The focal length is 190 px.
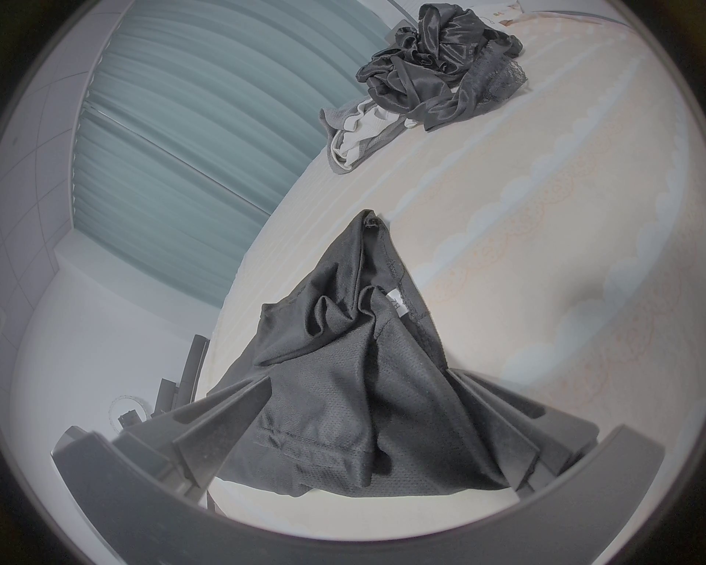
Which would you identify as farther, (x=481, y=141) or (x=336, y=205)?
(x=336, y=205)

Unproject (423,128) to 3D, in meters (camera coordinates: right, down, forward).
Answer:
(0.094, -0.202, 0.197)

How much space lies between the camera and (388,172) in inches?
8.27

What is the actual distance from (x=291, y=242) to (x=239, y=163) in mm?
1331

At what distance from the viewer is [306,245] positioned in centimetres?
30.4

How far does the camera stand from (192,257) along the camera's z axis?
1.556 meters

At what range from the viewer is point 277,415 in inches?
5.03

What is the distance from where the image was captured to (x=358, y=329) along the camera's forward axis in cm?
11.5

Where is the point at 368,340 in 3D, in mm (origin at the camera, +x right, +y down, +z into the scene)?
(10, 32, 106)

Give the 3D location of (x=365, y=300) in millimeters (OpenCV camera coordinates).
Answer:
(9, 11, 119)

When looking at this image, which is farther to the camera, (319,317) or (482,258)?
(319,317)

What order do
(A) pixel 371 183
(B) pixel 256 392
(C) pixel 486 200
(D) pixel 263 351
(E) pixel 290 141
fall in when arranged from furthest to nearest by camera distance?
1. (E) pixel 290 141
2. (A) pixel 371 183
3. (D) pixel 263 351
4. (C) pixel 486 200
5. (B) pixel 256 392

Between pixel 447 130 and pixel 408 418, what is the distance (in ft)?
0.834

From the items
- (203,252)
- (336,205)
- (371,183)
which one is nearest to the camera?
(371,183)

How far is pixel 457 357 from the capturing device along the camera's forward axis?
7.9cm

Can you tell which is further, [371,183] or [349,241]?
[371,183]

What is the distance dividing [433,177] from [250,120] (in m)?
1.528

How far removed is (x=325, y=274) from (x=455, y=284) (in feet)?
0.295

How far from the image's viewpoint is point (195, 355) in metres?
1.713

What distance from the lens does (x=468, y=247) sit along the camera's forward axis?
0.098 meters

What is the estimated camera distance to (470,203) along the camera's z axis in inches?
4.22

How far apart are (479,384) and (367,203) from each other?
20.1cm

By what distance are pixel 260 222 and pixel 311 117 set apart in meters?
0.942
